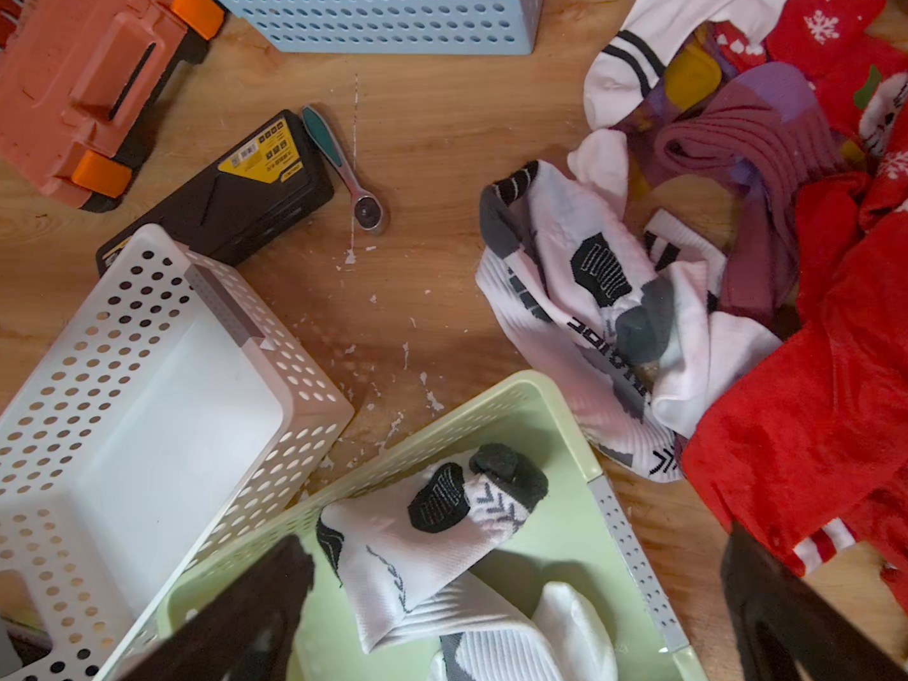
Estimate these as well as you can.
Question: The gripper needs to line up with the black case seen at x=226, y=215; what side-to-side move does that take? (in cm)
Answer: 27.1 cm left.

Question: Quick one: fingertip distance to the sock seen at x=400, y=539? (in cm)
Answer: 18.8 cm.

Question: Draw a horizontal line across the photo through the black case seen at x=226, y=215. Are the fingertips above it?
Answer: No.

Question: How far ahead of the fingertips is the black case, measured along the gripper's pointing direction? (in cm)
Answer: 32.6 cm.

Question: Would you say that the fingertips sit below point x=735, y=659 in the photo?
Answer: No.

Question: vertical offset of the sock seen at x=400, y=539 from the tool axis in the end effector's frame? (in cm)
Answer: 13.7 cm down.

